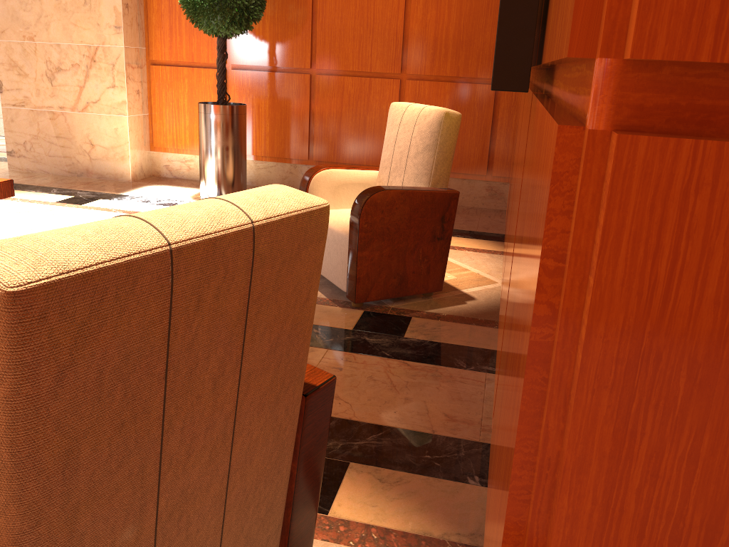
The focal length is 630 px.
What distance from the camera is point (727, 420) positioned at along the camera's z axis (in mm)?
470

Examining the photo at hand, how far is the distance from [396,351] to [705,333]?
2242 millimetres

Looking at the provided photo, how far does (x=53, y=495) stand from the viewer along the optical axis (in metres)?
0.71

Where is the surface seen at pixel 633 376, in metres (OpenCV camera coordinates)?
(0.20, 0.10, 0.48)

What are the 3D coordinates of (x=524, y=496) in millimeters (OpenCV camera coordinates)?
(146, 226, 576)

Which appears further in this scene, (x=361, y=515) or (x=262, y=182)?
(x=262, y=182)

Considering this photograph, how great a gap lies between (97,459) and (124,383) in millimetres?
96

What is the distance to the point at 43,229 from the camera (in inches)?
164

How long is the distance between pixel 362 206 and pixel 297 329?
1.92 meters

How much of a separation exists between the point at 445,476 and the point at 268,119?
14.5 feet

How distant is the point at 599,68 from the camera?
450 mm

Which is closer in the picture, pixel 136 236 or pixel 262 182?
pixel 136 236

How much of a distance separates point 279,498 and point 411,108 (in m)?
2.52

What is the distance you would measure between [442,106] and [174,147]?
256 cm

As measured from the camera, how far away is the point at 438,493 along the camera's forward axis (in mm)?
1793

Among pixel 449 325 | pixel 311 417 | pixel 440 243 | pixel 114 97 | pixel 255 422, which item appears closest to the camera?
pixel 255 422

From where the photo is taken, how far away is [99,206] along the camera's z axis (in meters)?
4.87

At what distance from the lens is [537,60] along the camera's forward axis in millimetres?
1173

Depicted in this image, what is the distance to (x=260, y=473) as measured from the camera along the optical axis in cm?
110

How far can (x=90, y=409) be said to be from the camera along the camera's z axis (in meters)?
0.71

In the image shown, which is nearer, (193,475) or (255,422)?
(193,475)

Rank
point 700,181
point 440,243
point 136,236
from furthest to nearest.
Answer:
point 440,243
point 136,236
point 700,181

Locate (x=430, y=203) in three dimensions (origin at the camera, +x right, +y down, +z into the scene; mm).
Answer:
(324, -221, 3100)
